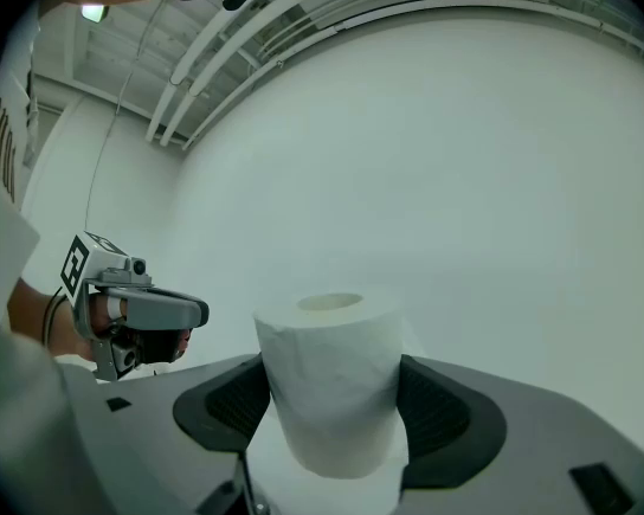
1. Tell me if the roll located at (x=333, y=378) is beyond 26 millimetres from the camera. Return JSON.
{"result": true}
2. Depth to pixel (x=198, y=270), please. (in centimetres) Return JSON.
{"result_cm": 77.6}
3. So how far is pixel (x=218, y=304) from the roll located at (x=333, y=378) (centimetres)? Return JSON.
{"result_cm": 69.5}
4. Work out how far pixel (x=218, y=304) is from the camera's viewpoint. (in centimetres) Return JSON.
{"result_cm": 61.7}
